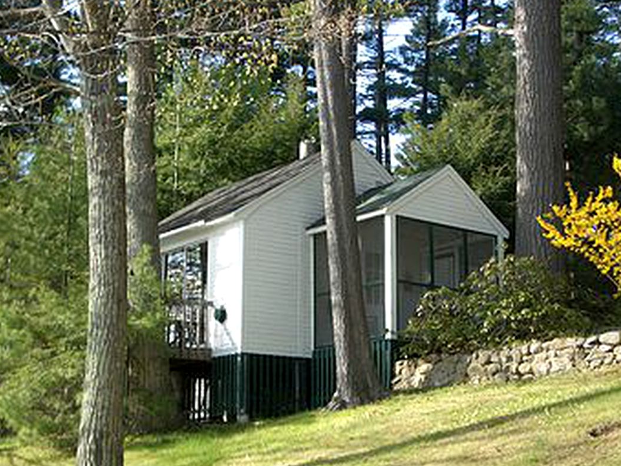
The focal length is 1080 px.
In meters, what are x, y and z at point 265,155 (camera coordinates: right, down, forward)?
(-1.15, -1.99, 27.76)

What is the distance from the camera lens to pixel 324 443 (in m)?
13.1

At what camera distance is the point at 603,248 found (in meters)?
14.9

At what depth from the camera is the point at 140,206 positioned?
1763 centimetres

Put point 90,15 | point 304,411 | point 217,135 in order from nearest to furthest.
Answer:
point 90,15
point 304,411
point 217,135

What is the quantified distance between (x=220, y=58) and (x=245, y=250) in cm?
856

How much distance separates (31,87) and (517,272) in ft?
30.0

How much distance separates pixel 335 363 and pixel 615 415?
737 cm

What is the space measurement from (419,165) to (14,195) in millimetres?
9927

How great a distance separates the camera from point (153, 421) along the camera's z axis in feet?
54.3

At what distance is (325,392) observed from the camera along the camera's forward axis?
59.9 feet

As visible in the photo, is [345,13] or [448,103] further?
[448,103]

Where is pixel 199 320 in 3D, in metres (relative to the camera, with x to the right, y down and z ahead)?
(-1.97, 1.54, 19.14)

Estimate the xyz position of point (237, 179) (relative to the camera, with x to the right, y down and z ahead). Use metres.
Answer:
(-1.84, -1.36, 27.34)

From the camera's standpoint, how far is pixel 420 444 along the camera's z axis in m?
11.9

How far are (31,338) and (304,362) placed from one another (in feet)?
18.1

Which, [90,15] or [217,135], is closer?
[90,15]

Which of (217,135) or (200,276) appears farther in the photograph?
(217,135)

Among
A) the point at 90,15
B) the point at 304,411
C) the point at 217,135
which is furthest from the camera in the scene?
the point at 217,135

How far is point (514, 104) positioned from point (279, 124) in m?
5.96

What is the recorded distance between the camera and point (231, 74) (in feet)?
86.6

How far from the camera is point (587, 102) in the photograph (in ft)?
85.6

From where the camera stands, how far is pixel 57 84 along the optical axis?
9.88 m
